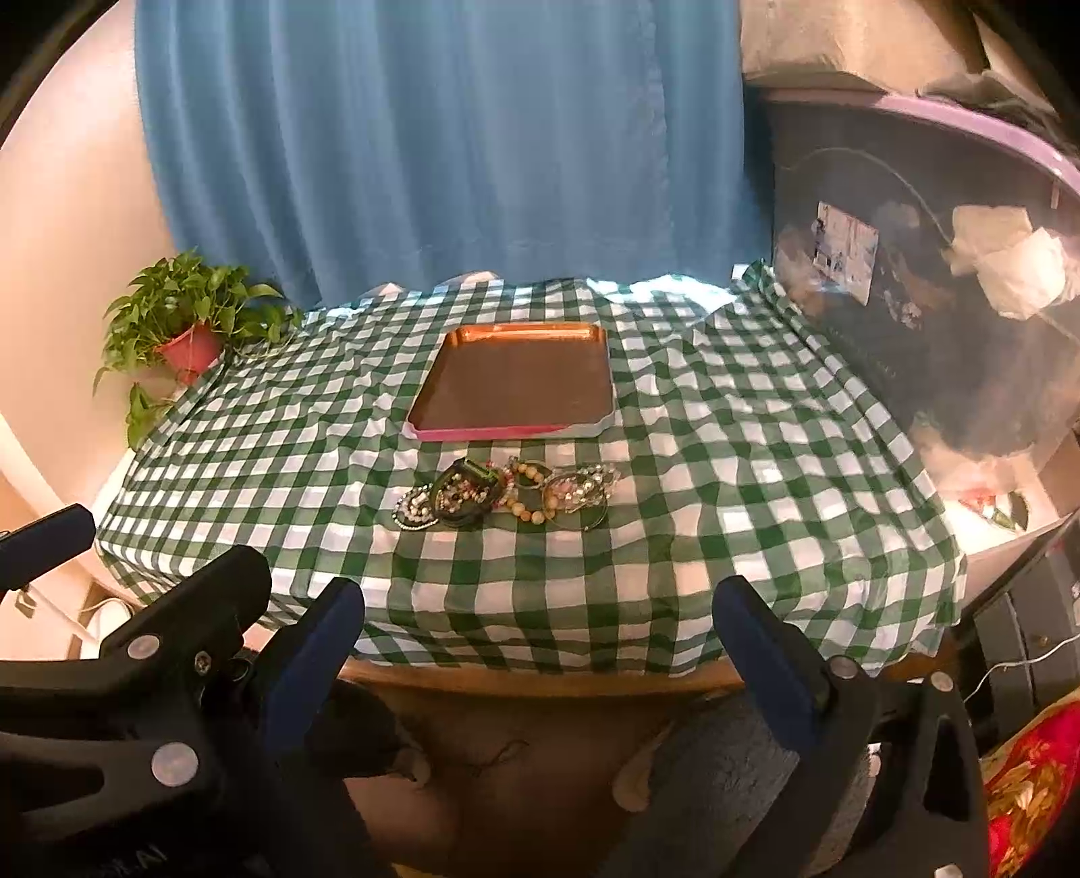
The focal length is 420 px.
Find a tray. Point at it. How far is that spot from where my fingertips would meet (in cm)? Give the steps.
Where the fingertips would meet: at (541, 572), depth: about 12.9 cm
Tray: at (512, 429), depth: about 46.2 cm
Forward = object depth - fingertip depth = 46.2 - 12.9 = 33.3 cm
Right of the fingertips: about -2.9 cm
Down from the fingertips: about -6.9 cm
Total distance = sqrt(forward^2 + right^2 + down^2) = sqrt(33.3^2 + (-2.9)^2 + (-6.9)^2) = 34.1 cm
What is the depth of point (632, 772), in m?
0.556
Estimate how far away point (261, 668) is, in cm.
6.2
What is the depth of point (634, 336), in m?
0.619
